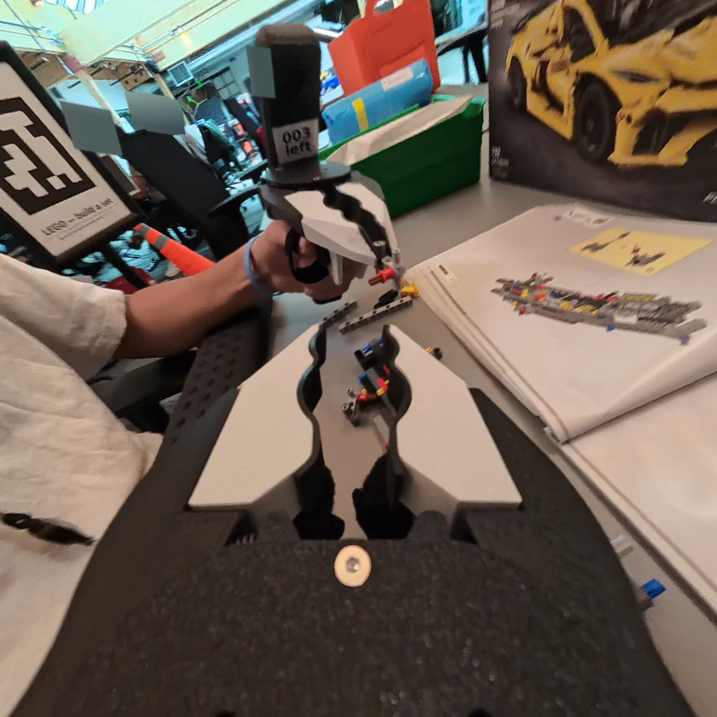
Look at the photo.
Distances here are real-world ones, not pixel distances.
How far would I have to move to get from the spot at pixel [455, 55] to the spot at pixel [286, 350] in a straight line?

approx 557.4 cm

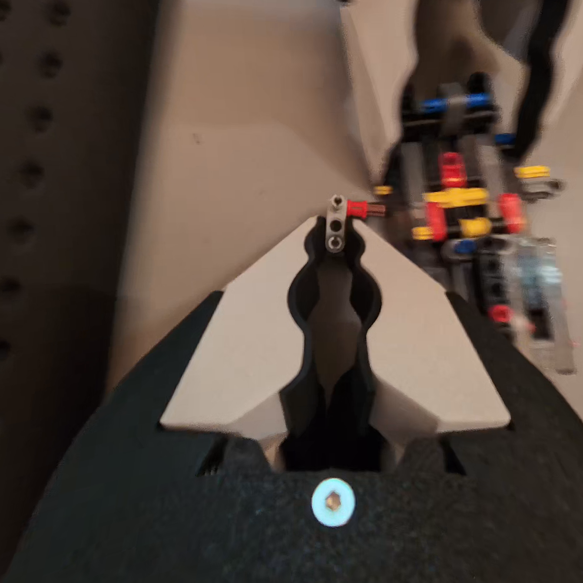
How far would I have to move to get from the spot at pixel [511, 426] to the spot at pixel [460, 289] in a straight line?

approx 8.0 cm

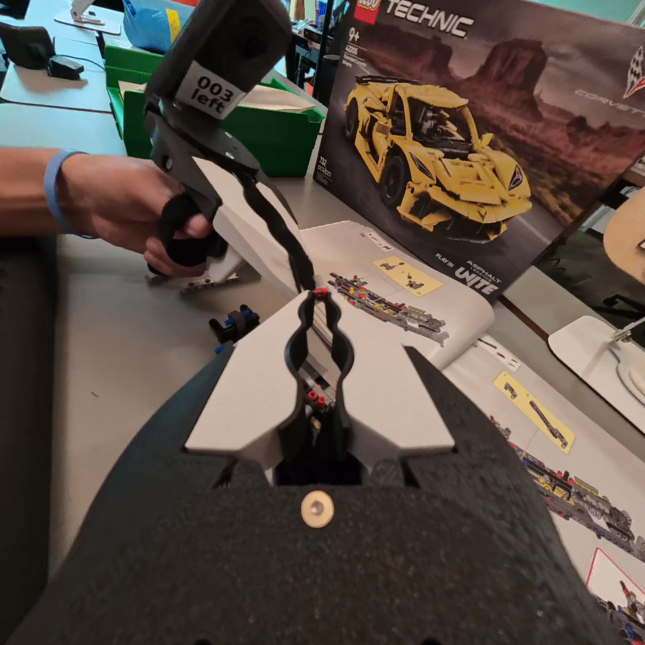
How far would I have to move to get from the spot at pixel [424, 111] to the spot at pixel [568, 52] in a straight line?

approx 13.7 cm

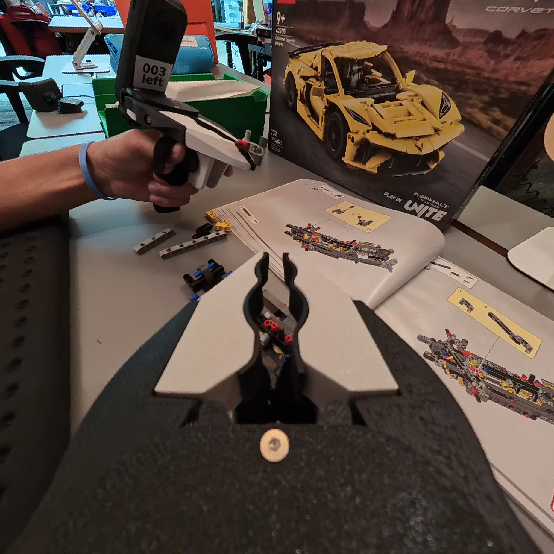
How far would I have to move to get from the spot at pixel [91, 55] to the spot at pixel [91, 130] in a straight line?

approx 112.1 cm

